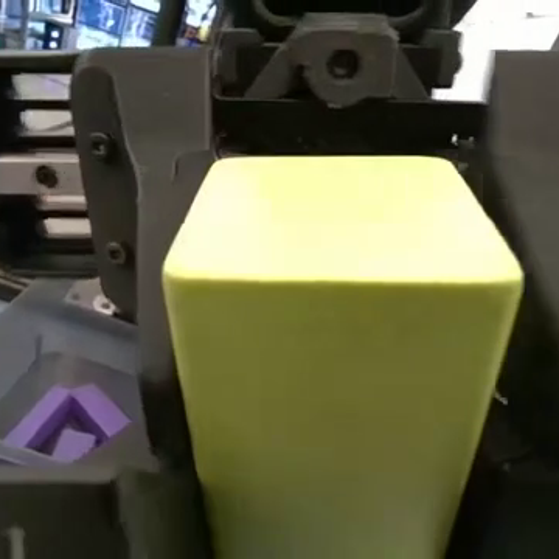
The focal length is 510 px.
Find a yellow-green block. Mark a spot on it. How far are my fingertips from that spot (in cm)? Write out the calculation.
Where the fingertips would meet: pixel (310, 372), depth ≈ 11.0 cm
Yellow-green block: pixel (343, 270), depth ≈ 4.9 cm
Ahead = object depth - fingertip depth = 4.9 - 11.0 = -6.1 cm
Right of the fingertips ≈ -0.2 cm
Down from the fingertips ≈ -2.0 cm
Total distance = sqrt(ahead^2 + right^2 + down^2) = sqrt((-6.1)^2 + (-0.2)^2 + (-2.0)^2) = 6.4 cm
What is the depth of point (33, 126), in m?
0.128
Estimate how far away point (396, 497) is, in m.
0.063
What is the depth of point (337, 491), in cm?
6.3
